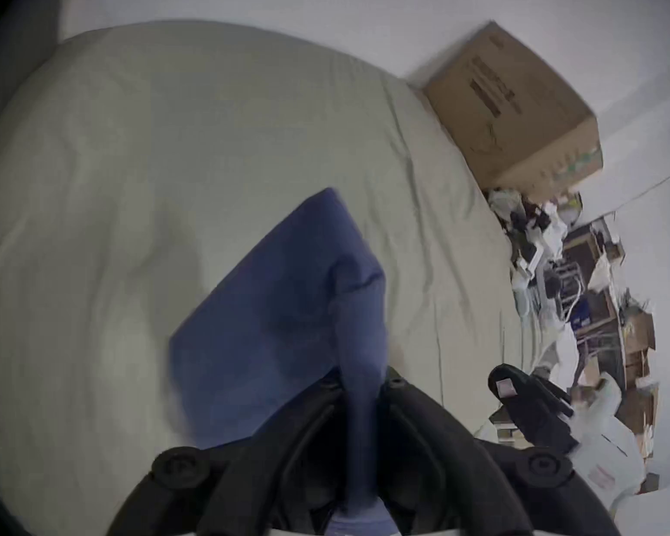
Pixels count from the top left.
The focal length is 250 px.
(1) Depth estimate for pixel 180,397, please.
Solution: 19.4 cm
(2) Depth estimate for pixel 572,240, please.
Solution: 168.0 cm
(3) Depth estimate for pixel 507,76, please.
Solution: 53.8 cm
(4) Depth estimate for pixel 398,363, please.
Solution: 32.3 cm
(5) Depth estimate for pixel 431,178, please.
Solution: 55.3 cm
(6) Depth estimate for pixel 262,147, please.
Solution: 35.5 cm
